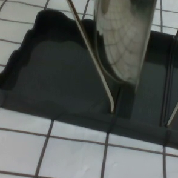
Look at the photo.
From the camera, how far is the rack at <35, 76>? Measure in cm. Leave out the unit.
36.6
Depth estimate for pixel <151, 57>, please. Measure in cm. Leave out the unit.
40.3
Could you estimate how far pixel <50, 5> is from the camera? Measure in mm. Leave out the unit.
466
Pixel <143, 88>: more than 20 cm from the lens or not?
yep
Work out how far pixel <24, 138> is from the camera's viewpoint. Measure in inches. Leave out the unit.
12.1
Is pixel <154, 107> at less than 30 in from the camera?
yep
